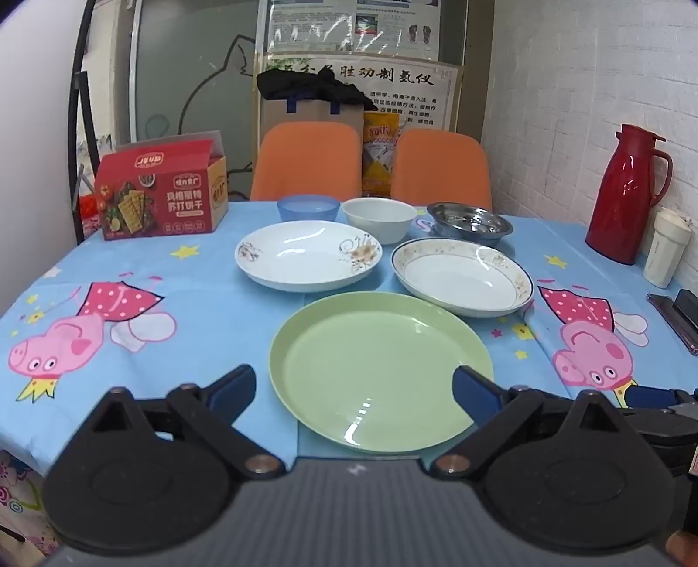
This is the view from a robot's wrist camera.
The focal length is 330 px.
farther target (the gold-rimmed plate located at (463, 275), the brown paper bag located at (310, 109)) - The brown paper bag
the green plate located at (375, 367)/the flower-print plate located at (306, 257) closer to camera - The green plate
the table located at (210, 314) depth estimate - 31 centimetres
